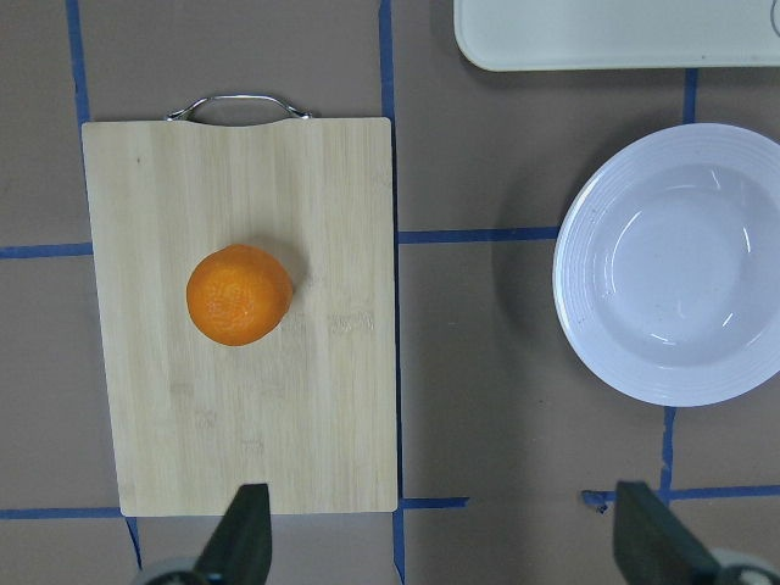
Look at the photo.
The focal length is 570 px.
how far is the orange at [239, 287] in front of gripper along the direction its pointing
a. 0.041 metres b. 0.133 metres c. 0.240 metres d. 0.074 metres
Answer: c.
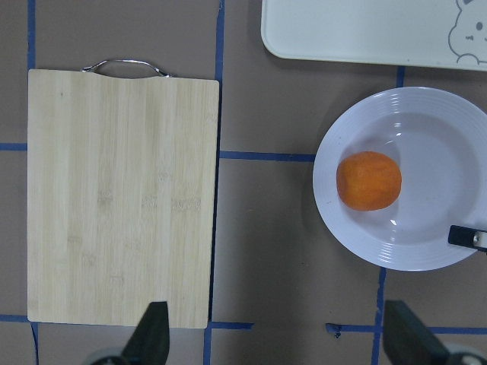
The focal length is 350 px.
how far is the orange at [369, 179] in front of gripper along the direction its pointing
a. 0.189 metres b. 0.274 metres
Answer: b.
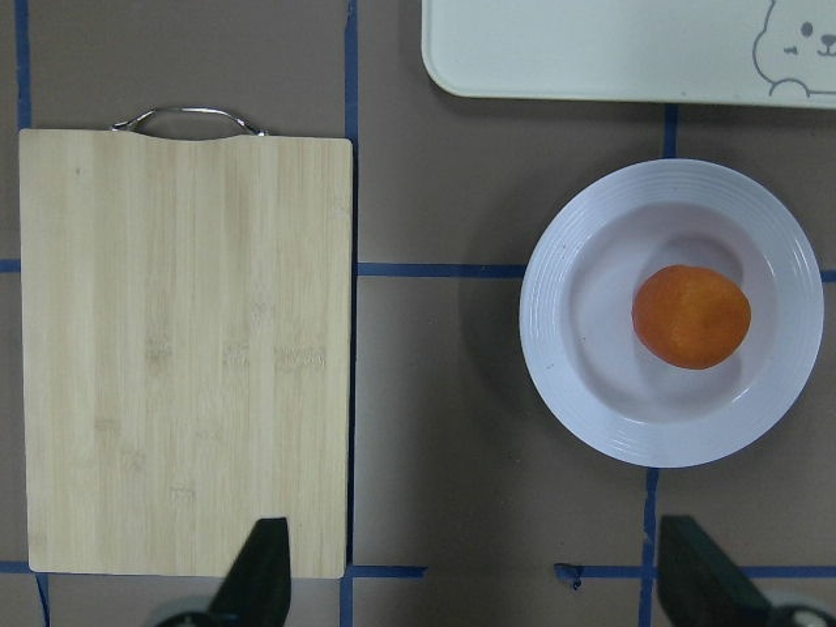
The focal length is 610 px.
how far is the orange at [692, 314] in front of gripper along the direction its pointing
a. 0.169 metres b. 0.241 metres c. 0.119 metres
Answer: b.
